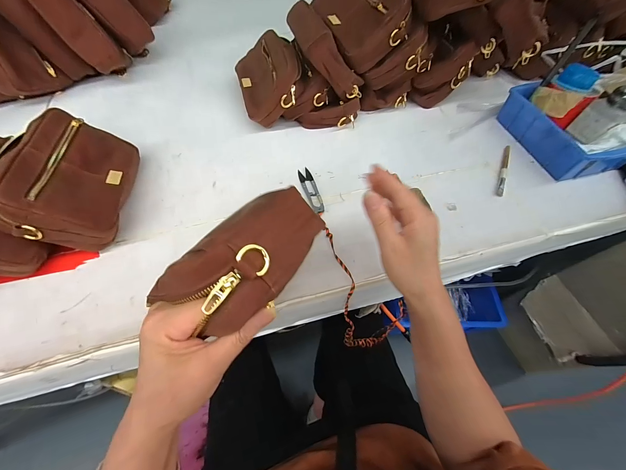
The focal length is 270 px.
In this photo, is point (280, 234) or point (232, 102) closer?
point (280, 234)

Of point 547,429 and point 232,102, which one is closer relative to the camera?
point 232,102

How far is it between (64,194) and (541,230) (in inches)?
25.66

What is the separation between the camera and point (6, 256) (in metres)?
0.33

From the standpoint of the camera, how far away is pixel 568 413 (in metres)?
0.93

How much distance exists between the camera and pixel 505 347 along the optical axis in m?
1.01

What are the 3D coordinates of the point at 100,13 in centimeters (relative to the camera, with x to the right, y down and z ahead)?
(-43.1, -45.0, 55.2)

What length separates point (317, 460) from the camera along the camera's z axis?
1.129ft

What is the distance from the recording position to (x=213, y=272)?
0.595 ft

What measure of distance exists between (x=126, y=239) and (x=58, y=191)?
99 millimetres

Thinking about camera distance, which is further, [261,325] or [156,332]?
[261,325]

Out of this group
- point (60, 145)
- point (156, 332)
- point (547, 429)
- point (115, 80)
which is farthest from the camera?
point (547, 429)

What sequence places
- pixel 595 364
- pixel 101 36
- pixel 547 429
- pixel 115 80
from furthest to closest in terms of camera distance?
pixel 547 429 → pixel 595 364 → pixel 115 80 → pixel 101 36

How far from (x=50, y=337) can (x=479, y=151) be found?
0.71 m

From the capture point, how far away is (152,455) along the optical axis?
195 millimetres

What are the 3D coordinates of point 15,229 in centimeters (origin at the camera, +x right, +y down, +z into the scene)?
(-34.1, -0.6, 31.1)

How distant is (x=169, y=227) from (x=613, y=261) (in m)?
0.99

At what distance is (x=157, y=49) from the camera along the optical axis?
702 millimetres

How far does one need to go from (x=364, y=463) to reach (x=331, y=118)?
0.54m

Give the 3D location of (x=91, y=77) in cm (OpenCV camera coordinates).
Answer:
(-49.4, -35.1, 60.6)

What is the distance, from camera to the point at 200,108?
57.3 centimetres

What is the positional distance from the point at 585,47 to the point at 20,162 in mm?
1010

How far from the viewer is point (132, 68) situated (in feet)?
2.10
